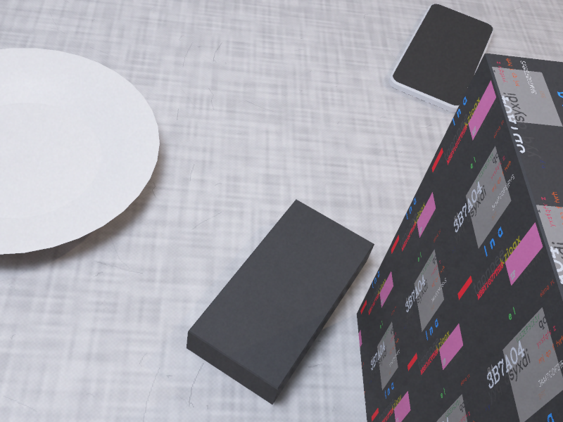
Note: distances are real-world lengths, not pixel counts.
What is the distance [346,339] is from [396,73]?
285 millimetres

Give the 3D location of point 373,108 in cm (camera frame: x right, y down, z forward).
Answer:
(8.4, -9.3, 60.7)

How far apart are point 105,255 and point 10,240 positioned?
0.06 metres

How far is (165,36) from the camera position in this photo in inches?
24.59

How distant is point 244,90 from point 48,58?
167 millimetres

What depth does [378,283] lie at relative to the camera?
422 mm

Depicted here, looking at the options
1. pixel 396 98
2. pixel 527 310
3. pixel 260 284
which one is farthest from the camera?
pixel 396 98

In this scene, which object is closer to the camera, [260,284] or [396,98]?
[260,284]

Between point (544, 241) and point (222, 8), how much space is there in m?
0.51

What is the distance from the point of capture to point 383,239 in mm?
516

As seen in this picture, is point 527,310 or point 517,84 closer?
point 527,310

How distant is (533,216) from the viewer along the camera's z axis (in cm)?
23.7

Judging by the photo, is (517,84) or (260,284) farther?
(260,284)

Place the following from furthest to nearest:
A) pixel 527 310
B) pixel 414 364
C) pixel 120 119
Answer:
1. pixel 120 119
2. pixel 414 364
3. pixel 527 310

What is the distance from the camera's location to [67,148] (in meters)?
0.52

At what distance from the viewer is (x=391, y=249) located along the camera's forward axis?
40.1 centimetres

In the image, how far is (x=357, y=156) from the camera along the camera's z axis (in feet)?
1.86

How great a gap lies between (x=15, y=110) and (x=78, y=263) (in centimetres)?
15.5

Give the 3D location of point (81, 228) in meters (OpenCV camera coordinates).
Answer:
(-0.137, 0.012, 0.455)

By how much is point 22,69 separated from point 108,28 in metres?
0.10

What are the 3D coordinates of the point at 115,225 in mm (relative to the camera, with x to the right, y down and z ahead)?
(-121, 11, 486)

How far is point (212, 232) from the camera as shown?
0.50 metres

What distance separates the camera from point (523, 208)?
0.24m
